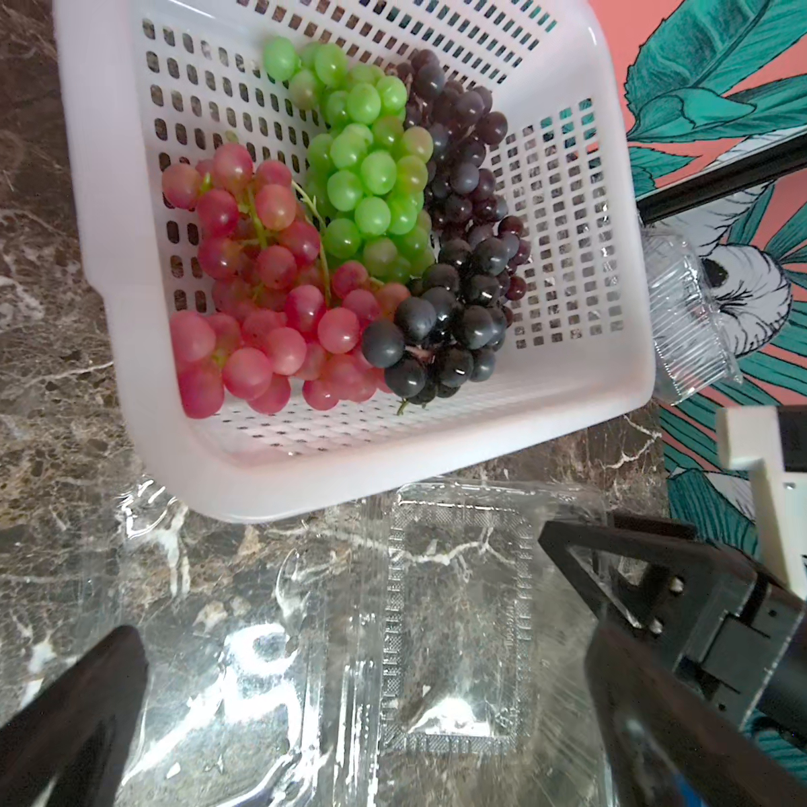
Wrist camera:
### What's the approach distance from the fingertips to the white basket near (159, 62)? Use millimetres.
206 millimetres

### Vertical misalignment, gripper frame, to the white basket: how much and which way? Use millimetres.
up 123 millimetres

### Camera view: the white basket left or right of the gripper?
left

